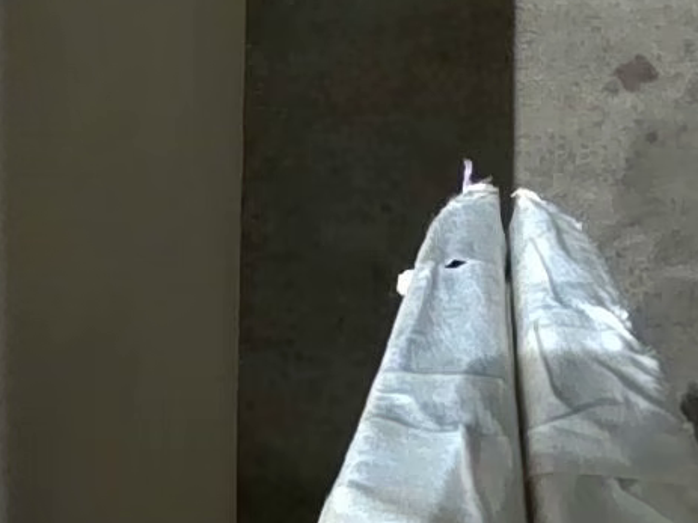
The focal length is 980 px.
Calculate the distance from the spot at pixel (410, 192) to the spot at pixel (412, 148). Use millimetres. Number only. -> 26
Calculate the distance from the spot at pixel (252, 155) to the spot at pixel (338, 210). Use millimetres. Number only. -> 61
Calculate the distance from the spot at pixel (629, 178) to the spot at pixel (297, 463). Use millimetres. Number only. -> 262
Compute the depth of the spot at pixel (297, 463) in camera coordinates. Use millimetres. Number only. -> 594
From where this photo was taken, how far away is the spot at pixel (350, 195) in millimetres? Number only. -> 589
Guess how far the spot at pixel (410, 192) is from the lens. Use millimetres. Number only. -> 585
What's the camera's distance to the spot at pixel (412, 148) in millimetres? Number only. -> 585
